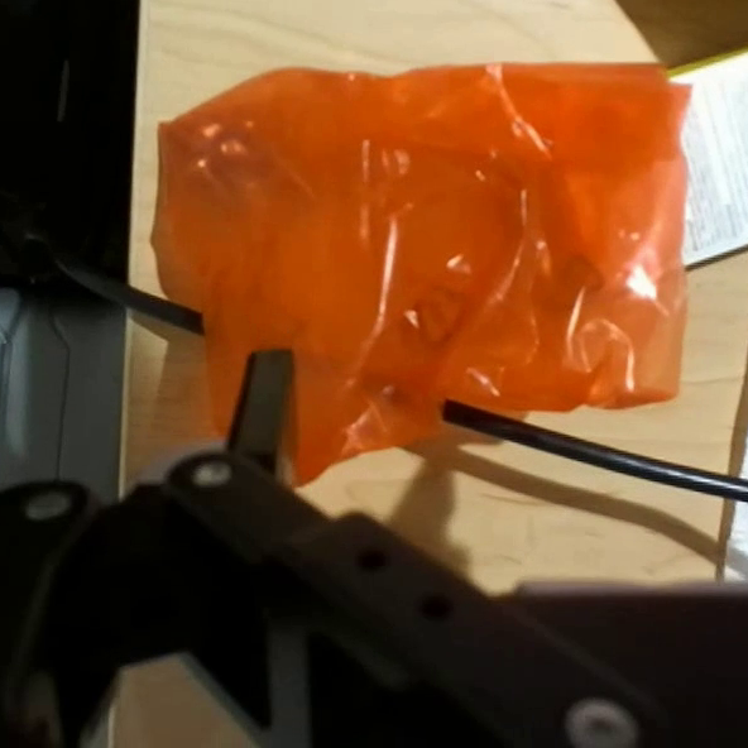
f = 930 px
- Estimate the distance between the camera and the orange bag. Reply in plain English.
- 23.2 cm, roughly.
- Please, the length of the orange bag? Reply in plain English.
- Approximately 14.8 cm.
- Before I do anything, I need to know how wide the orange bag is. Reply in plain English.
- It measures about 9.7 cm.
